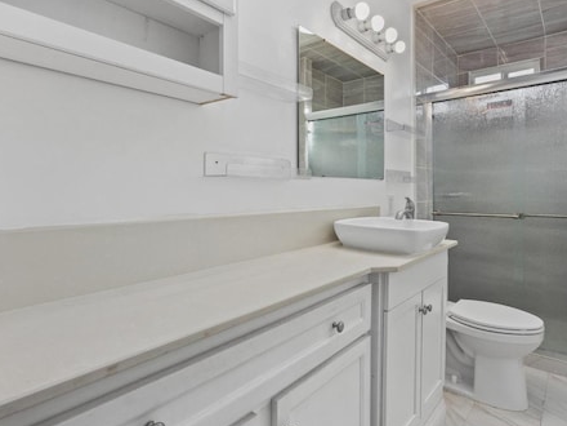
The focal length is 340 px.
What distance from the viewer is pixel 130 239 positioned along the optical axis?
3.13ft

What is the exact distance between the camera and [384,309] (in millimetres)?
1121

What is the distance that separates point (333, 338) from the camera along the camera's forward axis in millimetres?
950

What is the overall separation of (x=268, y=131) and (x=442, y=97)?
1.74 metres

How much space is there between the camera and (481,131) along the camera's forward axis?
2321mm

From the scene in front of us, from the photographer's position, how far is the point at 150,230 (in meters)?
0.99

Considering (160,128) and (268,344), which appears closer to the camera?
(268,344)

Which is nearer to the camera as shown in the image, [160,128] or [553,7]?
[160,128]

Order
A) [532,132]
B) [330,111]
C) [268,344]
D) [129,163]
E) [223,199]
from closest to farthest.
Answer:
1. [268,344]
2. [129,163]
3. [223,199]
4. [330,111]
5. [532,132]

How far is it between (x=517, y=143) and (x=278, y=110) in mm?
1823

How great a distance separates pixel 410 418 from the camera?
131cm

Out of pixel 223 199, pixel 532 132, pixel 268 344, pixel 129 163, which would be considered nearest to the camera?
pixel 268 344

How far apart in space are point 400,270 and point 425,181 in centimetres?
161

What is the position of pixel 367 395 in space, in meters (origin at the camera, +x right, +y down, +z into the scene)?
(0.27, 0.57, 1.10)

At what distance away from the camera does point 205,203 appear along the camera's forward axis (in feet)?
3.78

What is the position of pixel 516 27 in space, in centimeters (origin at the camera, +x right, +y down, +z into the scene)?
(186, -148, 246)

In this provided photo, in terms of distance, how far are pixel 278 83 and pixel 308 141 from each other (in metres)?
0.28

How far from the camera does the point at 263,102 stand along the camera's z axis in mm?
1312

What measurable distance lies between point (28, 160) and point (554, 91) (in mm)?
2687

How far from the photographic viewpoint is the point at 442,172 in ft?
8.27

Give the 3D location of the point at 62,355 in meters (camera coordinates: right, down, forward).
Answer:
(-0.32, 0.21, 0.56)

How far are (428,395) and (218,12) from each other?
5.30ft

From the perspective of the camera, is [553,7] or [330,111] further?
[553,7]
